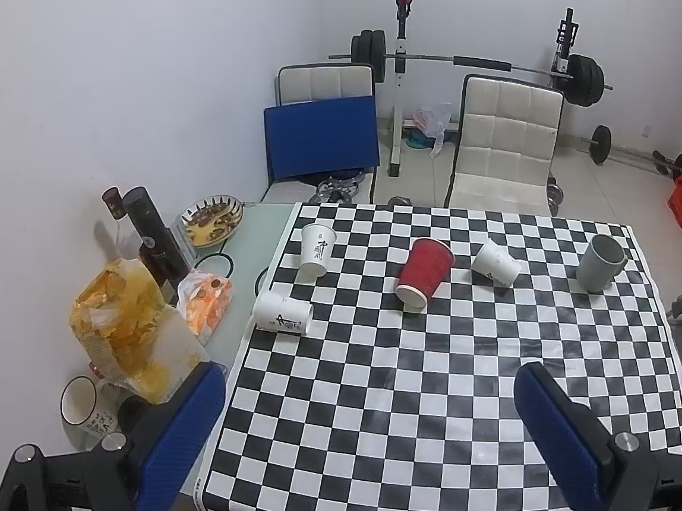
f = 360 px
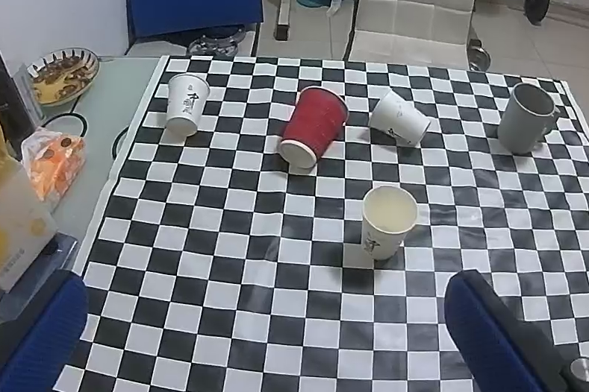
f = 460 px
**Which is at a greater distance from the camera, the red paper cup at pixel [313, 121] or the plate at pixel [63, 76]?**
the plate

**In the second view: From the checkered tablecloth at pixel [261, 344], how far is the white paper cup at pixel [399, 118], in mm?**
412 millimetres

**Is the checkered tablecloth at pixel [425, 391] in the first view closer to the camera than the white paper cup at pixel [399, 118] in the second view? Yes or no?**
yes

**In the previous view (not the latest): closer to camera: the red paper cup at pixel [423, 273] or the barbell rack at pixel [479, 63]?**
the red paper cup

